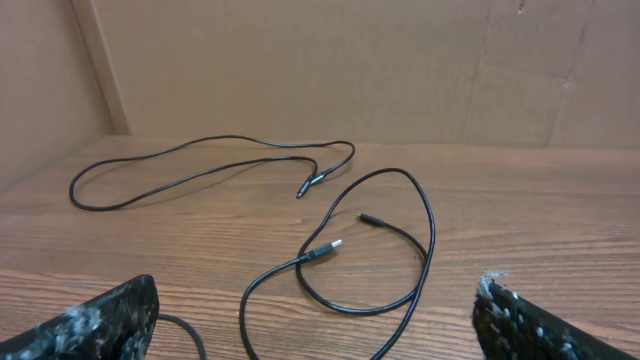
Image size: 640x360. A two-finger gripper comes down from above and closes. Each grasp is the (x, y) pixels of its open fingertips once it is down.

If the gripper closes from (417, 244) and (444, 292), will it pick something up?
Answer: Yes

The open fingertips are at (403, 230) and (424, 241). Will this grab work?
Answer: No

